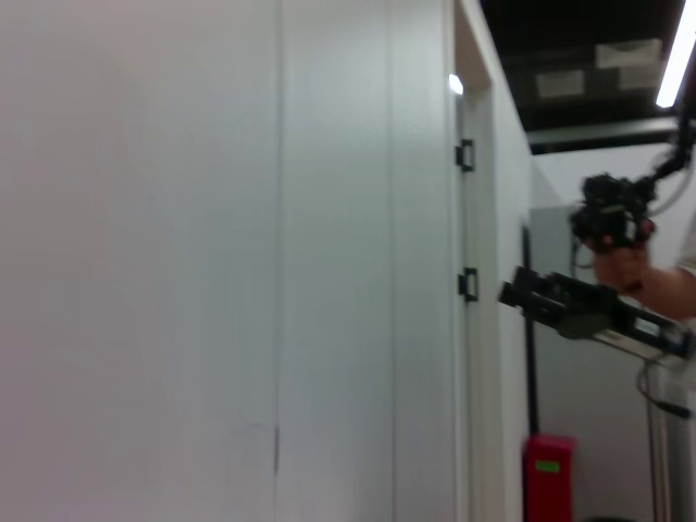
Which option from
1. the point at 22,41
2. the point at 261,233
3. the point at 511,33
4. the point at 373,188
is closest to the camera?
the point at 22,41

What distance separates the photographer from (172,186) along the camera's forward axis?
0.37 m

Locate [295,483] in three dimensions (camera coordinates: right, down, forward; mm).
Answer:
(-34, 164, 496)

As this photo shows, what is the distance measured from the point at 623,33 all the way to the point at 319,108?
1.96 meters

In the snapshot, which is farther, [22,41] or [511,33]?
[511,33]

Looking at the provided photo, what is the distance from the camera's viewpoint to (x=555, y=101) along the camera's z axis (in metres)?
2.29

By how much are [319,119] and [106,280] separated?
277 millimetres

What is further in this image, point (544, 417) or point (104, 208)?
point (544, 417)

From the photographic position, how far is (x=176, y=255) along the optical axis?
37.0 cm

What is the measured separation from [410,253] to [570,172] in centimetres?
119.2

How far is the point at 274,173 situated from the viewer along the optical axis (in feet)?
1.57

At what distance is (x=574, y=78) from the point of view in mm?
2247

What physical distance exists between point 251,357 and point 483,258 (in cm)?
77.4

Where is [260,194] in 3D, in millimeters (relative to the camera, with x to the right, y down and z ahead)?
(-56, -48, 459)

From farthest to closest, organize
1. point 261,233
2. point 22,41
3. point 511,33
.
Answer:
point 511,33
point 261,233
point 22,41

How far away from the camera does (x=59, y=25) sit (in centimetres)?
30.3

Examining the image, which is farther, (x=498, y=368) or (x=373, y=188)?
(x=498, y=368)

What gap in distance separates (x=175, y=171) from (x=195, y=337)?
97 mm

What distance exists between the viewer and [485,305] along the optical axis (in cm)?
114.7

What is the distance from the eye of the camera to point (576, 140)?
2324 mm

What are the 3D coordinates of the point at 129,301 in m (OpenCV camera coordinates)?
(-0.107, 0.019, 0.338)

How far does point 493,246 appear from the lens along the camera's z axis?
1150 mm

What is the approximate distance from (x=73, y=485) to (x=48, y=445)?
0.082 feet
